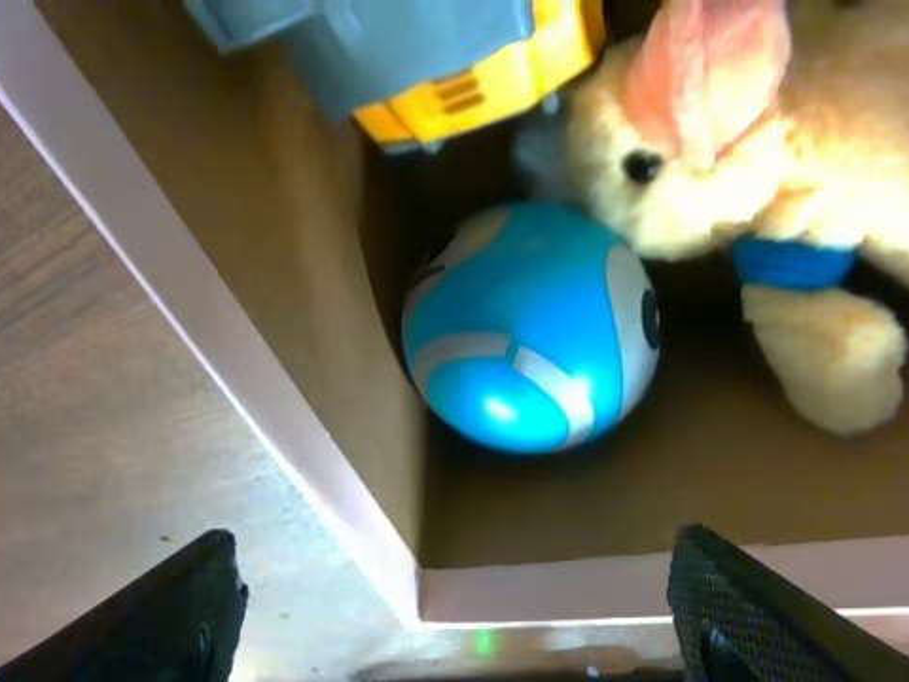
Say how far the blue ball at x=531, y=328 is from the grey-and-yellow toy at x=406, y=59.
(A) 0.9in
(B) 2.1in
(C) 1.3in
B
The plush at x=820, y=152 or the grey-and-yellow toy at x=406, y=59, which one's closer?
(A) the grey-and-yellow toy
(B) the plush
A
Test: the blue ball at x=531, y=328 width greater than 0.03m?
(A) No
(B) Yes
B
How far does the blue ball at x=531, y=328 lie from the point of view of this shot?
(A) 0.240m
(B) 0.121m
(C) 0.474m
B
